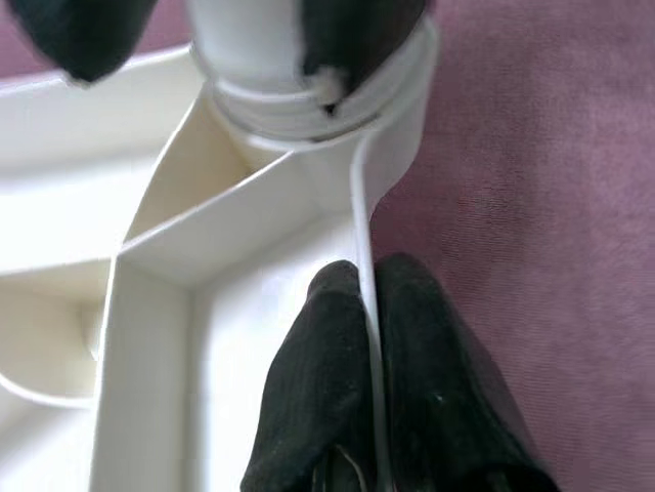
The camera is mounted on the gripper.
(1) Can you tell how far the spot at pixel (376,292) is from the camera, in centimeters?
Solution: From the viewpoint of this photo, the spot at pixel (376,292) is 7.5 centimeters away.
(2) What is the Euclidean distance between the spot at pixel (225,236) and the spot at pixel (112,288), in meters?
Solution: From the spot at pixel (225,236) to the spot at pixel (112,288) it is 0.036 meters.
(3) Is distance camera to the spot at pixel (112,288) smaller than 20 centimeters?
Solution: Yes
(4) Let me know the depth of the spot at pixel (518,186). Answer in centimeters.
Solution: The camera sees the spot at pixel (518,186) at a depth of 17.7 centimeters.
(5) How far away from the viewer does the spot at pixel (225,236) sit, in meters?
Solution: The distance from the camera to the spot at pixel (225,236) is 0.130 meters.
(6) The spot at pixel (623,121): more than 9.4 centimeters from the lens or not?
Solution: Yes
